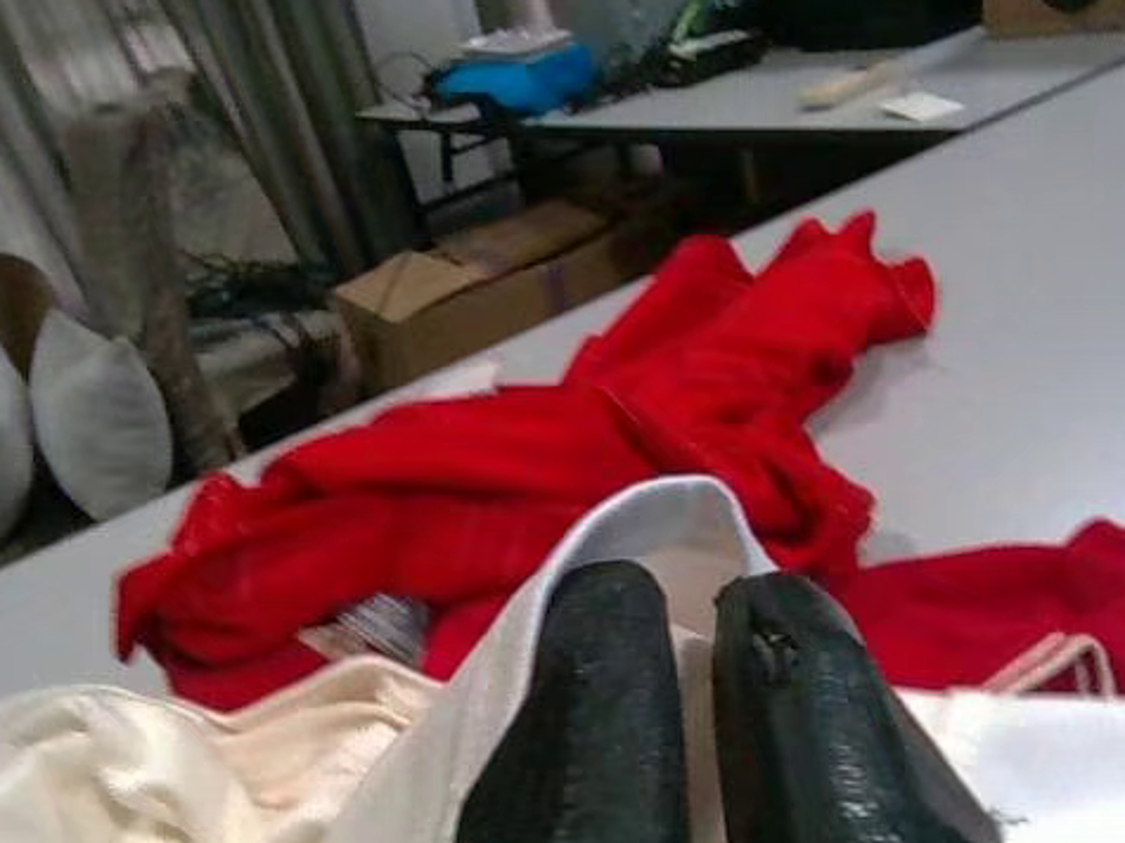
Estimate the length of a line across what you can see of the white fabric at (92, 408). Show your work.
True size ≈ 15.5 cm
Edges: (39, 435), (151, 379)
Size in pixels = √((151 - 39)² + (435 - 379)²) = 125 px
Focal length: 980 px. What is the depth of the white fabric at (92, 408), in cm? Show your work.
Distance = focal length × true size / size in pixels = 980 × 15.5 / 125 = 121.5 cm
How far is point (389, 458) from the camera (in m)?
0.28
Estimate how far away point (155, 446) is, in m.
1.22
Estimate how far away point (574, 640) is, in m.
0.08
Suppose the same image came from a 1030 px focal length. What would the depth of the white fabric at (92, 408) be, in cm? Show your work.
Distance = focal length × true size / size in pixels = 1030 × 15.5 / 125 = 127.7 cm
